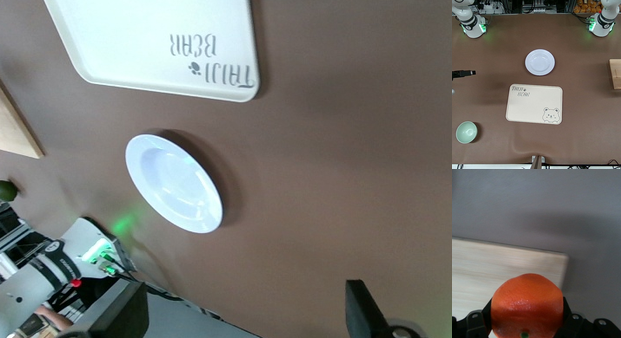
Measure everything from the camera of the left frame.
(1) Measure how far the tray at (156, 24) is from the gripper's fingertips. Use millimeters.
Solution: I estimate 413 millimeters.
